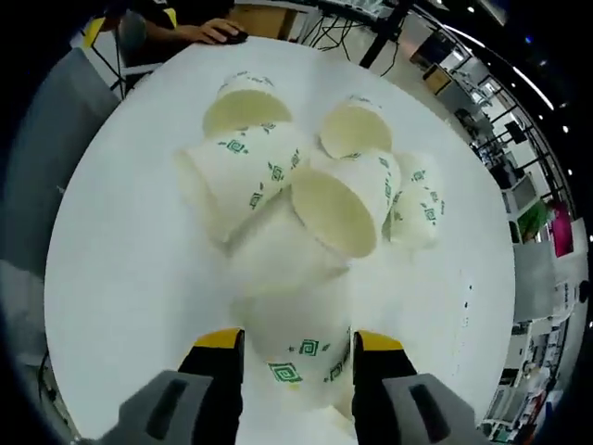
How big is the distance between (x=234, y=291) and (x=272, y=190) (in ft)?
0.267

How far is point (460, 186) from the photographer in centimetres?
29.9

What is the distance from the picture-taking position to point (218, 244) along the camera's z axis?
14.6 cm

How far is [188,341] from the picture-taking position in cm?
12.0

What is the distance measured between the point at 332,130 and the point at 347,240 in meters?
0.112

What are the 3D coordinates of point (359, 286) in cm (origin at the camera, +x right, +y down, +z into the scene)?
(5.8, 4.5, 17.2)

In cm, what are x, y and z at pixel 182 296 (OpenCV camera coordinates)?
(-9.0, 4.5, 12.8)

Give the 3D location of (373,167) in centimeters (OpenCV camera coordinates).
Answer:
(5.9, -5.5, 13.5)

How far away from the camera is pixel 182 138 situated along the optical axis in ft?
0.518

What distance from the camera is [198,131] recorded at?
16.5cm

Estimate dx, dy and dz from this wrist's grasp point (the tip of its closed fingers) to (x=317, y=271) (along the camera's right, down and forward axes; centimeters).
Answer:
(0.6, -2.7, 3.6)

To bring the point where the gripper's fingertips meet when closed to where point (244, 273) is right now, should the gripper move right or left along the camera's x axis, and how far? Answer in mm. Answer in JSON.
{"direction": "left", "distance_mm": 53}

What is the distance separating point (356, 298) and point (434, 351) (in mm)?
165

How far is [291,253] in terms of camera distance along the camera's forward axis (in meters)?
0.161

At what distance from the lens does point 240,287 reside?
0.470 ft

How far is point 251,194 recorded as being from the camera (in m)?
0.117

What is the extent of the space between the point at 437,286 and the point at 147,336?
0.325 meters

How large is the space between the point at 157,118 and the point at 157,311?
214 mm

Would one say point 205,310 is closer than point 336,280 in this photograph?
Yes

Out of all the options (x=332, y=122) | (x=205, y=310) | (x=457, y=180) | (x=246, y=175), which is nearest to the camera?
(x=246, y=175)

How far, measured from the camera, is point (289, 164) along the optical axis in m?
0.130

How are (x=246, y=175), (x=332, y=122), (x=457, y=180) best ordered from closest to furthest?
1. (x=246, y=175)
2. (x=332, y=122)
3. (x=457, y=180)

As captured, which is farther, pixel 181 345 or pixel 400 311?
pixel 400 311

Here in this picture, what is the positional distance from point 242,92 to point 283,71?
0.199 m

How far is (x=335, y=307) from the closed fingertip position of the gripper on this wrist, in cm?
3.9

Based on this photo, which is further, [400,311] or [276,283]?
[400,311]

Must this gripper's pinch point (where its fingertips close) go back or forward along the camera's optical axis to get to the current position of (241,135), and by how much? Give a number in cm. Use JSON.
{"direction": "back", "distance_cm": 2.1}
